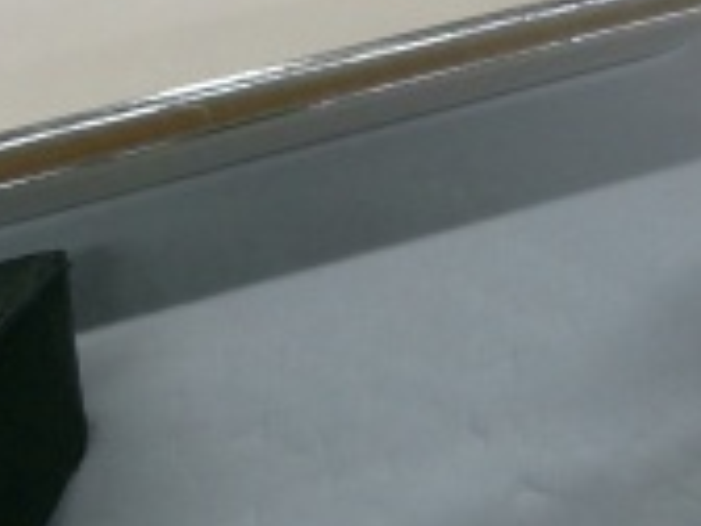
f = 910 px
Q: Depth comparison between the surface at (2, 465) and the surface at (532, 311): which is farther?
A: surface at (532, 311)
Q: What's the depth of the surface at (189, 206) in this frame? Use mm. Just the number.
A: 128
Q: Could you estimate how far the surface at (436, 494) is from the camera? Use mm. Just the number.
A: 112
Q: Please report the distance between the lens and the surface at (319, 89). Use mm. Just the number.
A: 102
